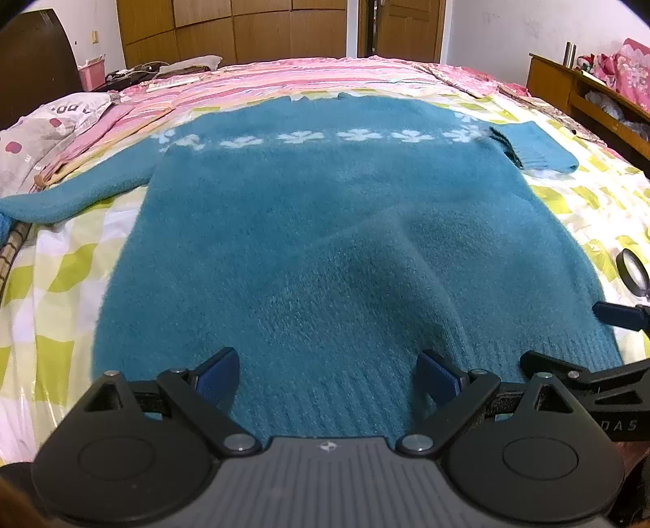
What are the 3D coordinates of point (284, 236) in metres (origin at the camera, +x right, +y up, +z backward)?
(-0.032, 0.034, -0.218)

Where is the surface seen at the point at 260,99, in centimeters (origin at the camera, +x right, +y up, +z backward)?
(-14.0, 37.9, -53.5)

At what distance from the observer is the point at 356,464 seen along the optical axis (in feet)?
0.174

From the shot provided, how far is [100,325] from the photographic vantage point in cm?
15.8

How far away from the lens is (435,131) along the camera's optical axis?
1.185 ft

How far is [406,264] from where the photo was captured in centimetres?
18.4

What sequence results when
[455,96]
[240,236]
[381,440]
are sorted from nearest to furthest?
[381,440]
[240,236]
[455,96]

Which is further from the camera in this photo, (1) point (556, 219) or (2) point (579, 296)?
(1) point (556, 219)

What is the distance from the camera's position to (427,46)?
219.8cm

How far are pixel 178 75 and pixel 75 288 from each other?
1.226 meters

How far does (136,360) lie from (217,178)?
18.3 cm

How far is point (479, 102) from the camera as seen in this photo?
584 mm

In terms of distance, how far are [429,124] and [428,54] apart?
9.618 feet

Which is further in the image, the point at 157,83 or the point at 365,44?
the point at 365,44

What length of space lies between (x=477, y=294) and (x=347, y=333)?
9.4 cm

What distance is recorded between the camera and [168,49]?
143.6cm

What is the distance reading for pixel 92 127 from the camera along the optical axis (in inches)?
19.79

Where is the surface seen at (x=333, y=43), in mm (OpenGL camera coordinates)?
(46, 1787, -1746)

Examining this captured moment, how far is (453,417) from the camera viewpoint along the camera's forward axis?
0.068 metres

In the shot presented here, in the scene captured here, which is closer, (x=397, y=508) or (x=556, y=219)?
(x=397, y=508)

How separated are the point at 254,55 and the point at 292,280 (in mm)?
2266

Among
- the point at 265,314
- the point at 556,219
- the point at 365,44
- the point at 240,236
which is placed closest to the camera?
the point at 265,314

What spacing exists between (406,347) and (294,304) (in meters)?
0.069
